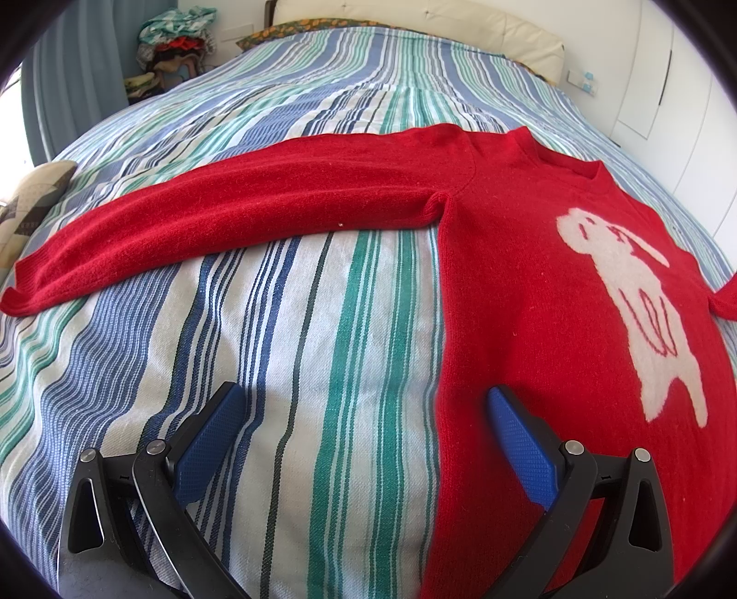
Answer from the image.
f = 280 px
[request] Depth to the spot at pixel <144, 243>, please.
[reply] 11.0 cm
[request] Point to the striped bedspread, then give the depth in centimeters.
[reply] <323, 368>, 9.3 cm
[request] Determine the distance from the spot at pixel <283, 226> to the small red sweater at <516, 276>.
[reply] 11.6 cm
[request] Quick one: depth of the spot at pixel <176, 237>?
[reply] 11.4 cm
